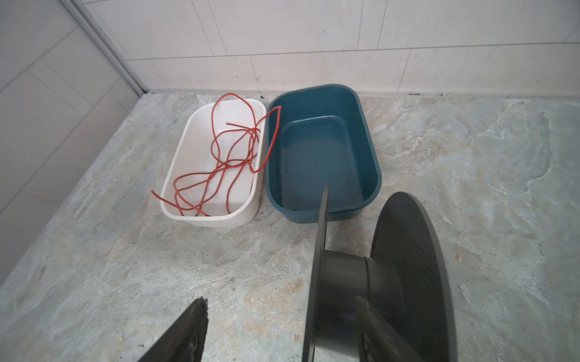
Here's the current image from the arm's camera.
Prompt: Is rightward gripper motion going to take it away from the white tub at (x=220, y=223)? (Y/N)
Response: Y

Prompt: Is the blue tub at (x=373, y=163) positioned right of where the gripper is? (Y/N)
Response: Y

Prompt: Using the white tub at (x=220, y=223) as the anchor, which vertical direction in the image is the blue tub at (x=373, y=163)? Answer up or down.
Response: up

